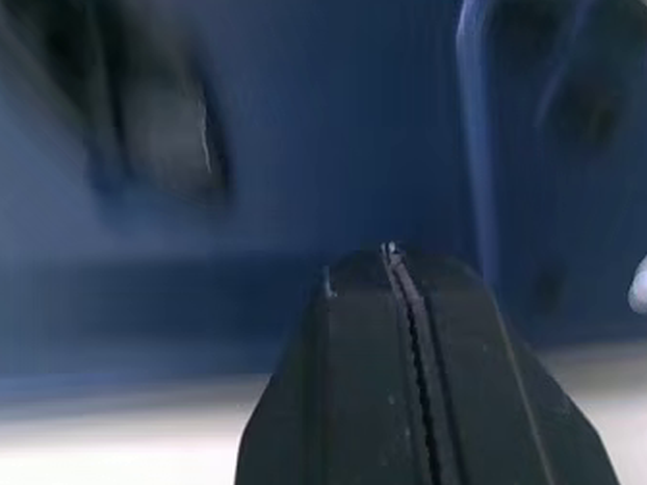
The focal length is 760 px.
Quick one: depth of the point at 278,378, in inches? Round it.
3
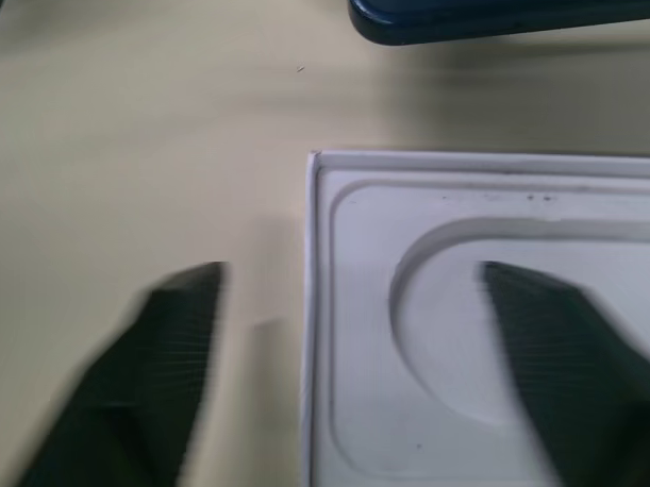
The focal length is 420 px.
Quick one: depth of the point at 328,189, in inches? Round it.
5
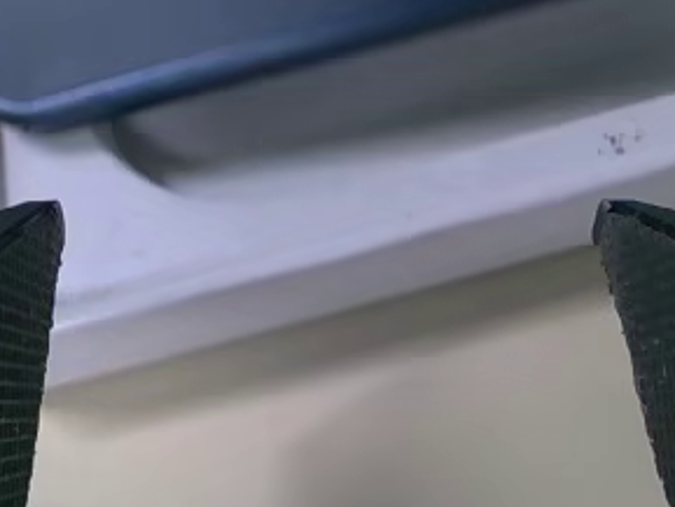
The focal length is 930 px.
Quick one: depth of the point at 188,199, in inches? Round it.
6
